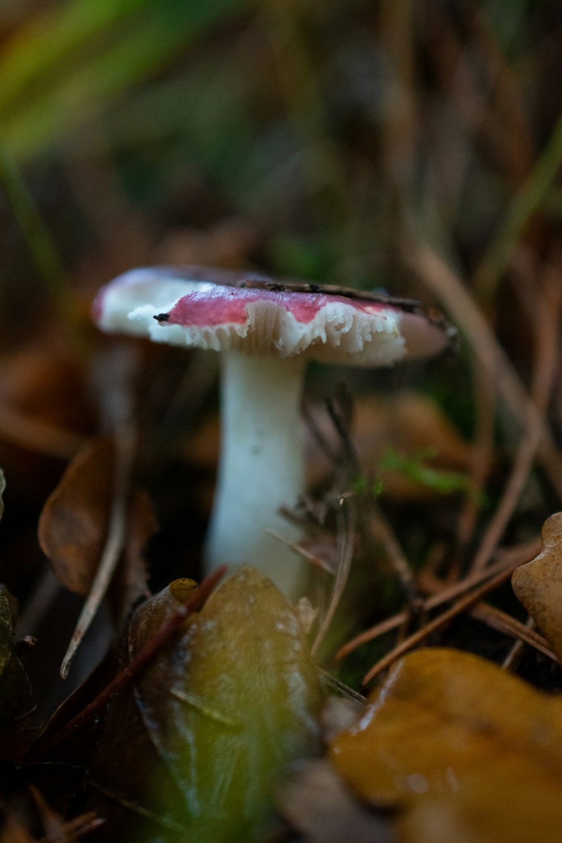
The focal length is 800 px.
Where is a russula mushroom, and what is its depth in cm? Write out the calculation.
Position in the image: (261, 384)
Edges: (248, 277), (293, 596)
Apparent size = √((293 − 248)² + (596 − 277)²) = 322 px
Real size ≈ 4.8 cm
Depth = focal length × real size / apparent size = 800 × 4.8 / 322 = 11.9 cm
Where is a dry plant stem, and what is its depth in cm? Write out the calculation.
Position in the image: (111, 538)
Edges: (66, 677), (134, 429)
Apparent size = √((134 − 66)² + (677 − 429)²) = 257 px
Real size ≈ 4.1 cm
Depth = focal length × real size / apparent size = 800 × 4.1 / 257 = 12.8 cm
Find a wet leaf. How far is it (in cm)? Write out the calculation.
Position in the image: (401, 446)
Edges: (310, 438), (470, 459)
Apparent size = √((470 − 310)² + (459 − 438)²) = 161 px
Real size ≈ 3.2 cm
Depth = focal length × real size / apparent size = 800 × 3.2 / 161 = 15.9 cm
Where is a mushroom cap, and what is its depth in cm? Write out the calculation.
Position in the image: (262, 318)
Edges: (98, 298), (447, 340)
Apparent size = √((447 − 98)² + (340 − 298)²) = 352 px
Real size ≈ 4.6 cm
Depth = focal length × real size / apparent size = 800 × 4.6 / 352 = 10.5 cm
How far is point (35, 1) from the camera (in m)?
0.208
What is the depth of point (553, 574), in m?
0.096
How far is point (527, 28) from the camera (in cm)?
18.8
